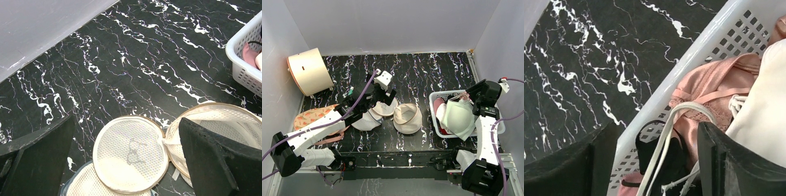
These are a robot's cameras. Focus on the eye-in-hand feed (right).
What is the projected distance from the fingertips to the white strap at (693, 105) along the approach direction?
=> The white strap at (693, 105) is 2.1 inches ahead.
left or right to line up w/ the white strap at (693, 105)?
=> The answer is right.
